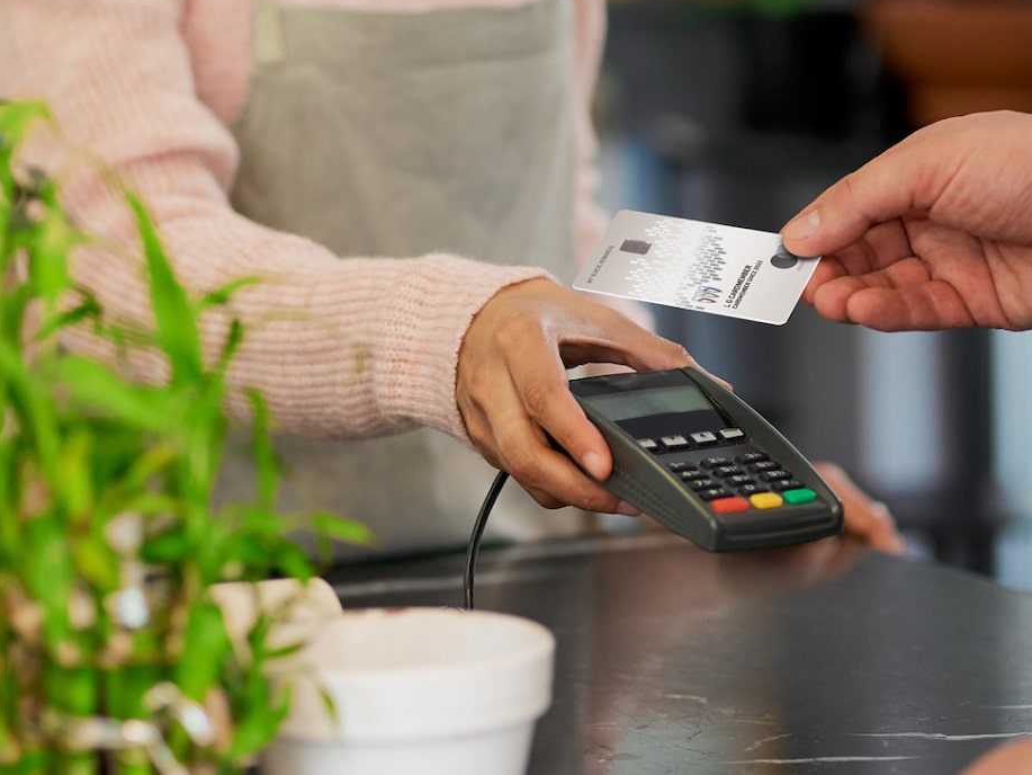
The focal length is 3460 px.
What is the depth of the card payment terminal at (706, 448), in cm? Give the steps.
Endpoints: (574, 380), (822, 539)
True size ~ 11.0 cm
Size in pixels = sqrt((822 - 574)**2 + (539 - 380)**2) = 295 px
Depth = focal length * true size / size in pixels = 3460 * 11.0 / 295 = 129.0 cm
